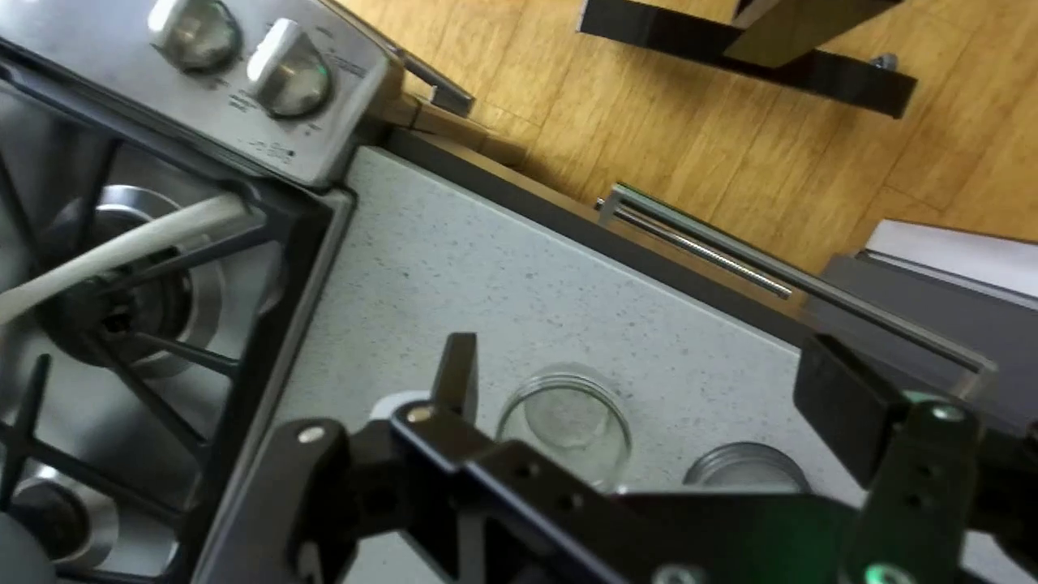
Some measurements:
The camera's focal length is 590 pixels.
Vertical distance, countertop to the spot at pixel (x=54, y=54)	3.3 cm.
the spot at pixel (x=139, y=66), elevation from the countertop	2.7 cm.
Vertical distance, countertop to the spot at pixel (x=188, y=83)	2.6 cm.
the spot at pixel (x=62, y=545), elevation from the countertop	3.8 cm.
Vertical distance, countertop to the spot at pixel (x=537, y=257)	0.0 cm.
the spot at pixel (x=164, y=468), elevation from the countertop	2.6 cm.
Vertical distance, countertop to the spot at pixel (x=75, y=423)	2.1 cm.
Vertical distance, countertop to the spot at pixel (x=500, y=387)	0.0 cm.
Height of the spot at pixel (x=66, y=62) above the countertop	3.3 cm.
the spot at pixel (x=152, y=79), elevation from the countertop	2.8 cm.
